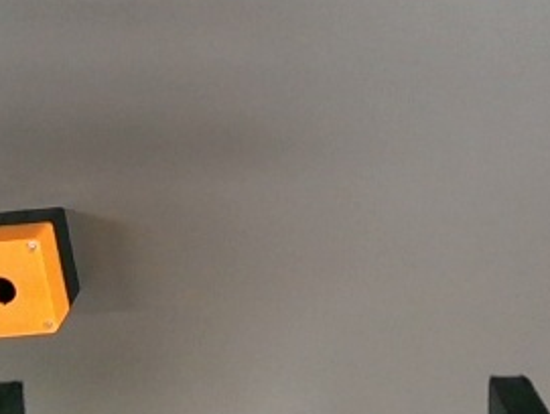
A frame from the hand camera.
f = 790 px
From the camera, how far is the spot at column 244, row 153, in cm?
62.2

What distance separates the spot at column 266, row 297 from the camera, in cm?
66.9

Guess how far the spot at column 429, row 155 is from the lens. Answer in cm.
61.3

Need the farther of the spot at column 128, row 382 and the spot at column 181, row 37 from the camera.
spot at column 128, row 382

